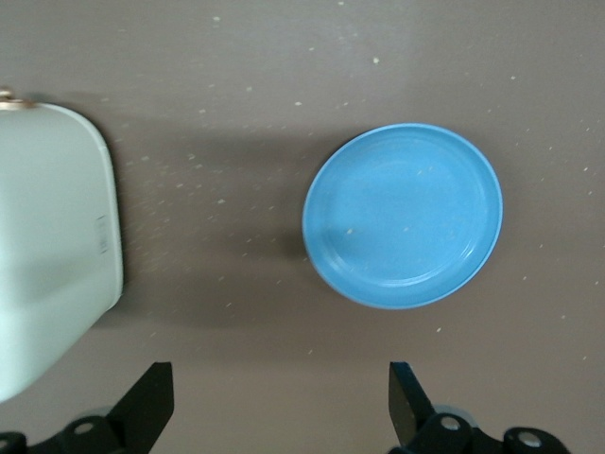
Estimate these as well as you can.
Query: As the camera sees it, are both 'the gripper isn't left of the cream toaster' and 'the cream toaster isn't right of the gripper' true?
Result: Yes.
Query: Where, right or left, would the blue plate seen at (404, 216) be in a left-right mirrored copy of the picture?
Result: Left.
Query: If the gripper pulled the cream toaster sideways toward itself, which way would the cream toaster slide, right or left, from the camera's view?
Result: Right.
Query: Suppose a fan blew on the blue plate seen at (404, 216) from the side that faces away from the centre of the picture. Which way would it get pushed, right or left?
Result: Left.
